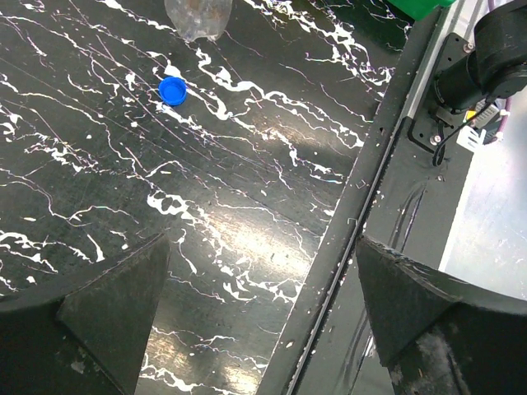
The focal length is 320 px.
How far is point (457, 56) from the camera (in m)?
0.48
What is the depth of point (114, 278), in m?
0.10
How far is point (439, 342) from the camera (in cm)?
7.9
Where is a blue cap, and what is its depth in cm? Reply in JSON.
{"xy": [173, 88], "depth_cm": 37.5}
